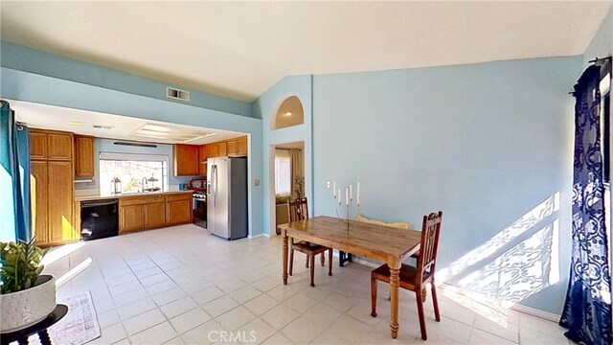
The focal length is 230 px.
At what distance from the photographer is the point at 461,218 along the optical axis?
104 inches

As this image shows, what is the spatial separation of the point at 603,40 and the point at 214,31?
138 inches

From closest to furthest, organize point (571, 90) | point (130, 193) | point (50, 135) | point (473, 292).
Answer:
point (571, 90)
point (473, 292)
point (50, 135)
point (130, 193)

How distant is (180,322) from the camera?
215 cm

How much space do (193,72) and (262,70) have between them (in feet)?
3.75

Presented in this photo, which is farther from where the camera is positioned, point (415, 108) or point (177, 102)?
point (177, 102)

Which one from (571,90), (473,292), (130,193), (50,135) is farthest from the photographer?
(130,193)

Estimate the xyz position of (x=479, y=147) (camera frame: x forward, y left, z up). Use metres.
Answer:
(2.53, -1.89, 0.28)

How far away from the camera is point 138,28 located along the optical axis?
276 centimetres

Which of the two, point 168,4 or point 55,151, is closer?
point 168,4

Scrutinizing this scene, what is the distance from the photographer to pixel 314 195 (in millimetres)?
4035

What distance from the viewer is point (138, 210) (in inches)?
206

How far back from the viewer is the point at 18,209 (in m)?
2.73

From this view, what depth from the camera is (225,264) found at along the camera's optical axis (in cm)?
348

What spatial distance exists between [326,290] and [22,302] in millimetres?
2411

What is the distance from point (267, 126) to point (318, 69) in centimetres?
167

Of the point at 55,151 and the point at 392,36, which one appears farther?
the point at 55,151

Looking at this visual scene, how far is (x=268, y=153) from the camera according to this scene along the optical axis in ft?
15.9

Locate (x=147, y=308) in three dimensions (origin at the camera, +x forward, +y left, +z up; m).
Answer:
(2.37, 1.64, -1.39)

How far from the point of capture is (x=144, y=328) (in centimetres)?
207

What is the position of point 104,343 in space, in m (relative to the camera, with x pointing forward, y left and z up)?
(1.87, 1.64, -1.39)

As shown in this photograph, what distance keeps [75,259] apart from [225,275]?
2.60 metres

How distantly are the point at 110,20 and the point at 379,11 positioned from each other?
2941 mm
